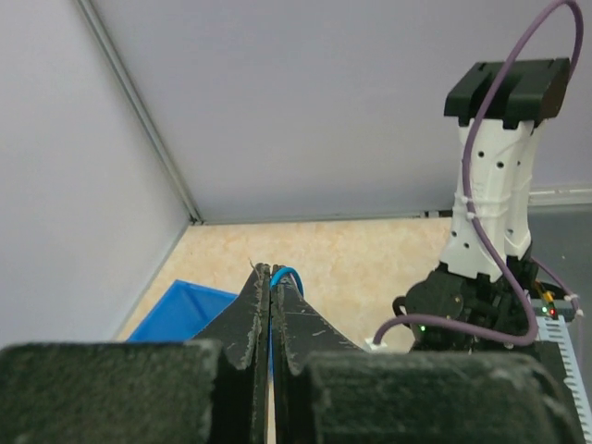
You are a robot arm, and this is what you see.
### How distant is point (178, 228) from point (257, 240), in cm? A rough figure will do. Return JSON.
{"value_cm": 28}

### Distance from camera to point (234, 158): does it exceed 81 cm? Return JSON.
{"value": true}

### Figure out whether point (178, 228) or point (182, 303) is nearer the camera. Return JSON.
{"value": "point (182, 303)"}

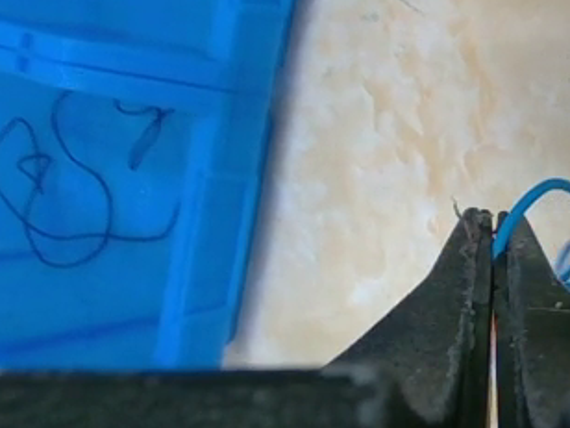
### How distant is point (513, 4) from point (115, 347), in cm? A rough figure will do. Return JSON.
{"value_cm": 26}

### Distance from camera to point (513, 4): does it exceed 18 cm? Return JSON.
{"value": true}

